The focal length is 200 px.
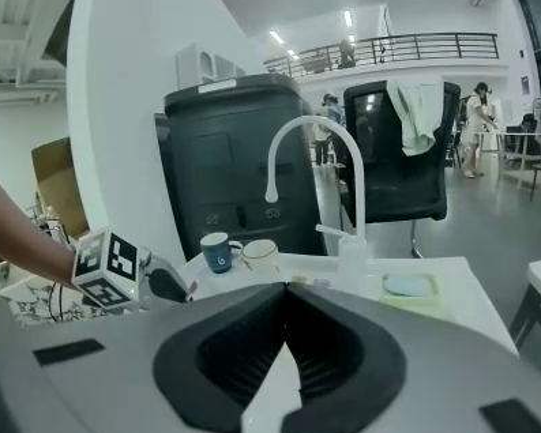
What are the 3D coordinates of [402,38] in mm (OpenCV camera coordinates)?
(3534, -4708, 3599)

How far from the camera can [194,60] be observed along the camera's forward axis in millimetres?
1583

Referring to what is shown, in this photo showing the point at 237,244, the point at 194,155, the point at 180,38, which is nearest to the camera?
the point at 237,244

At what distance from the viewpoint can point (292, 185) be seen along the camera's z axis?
2.367 ft

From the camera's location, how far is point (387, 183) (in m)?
0.831

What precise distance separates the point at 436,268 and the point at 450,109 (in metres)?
0.650

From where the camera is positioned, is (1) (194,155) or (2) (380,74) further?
(2) (380,74)

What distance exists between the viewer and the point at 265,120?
2.133 feet

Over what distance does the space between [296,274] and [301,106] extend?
59.1 centimetres

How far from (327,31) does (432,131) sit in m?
6.107

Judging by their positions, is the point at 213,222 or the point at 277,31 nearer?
the point at 213,222

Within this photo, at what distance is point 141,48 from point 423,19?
22.662 feet

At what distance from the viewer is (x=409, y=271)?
0.386 meters

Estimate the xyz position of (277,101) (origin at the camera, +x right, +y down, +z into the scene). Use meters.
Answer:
(0.018, -0.392, 0.633)

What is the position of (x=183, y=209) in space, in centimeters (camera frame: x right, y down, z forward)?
(-35.6, -2.5, 81.6)

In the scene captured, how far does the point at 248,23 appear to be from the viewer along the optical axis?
13.346 ft

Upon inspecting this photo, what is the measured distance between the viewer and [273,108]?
0.638 metres

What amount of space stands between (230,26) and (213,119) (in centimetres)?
299.8

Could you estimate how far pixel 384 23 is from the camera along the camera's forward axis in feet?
11.789

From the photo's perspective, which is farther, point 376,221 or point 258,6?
point 258,6

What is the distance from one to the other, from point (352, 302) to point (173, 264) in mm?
813

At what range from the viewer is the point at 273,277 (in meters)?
0.453

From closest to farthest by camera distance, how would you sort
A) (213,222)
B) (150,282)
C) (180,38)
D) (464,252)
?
(150,282) → (213,222) → (464,252) → (180,38)
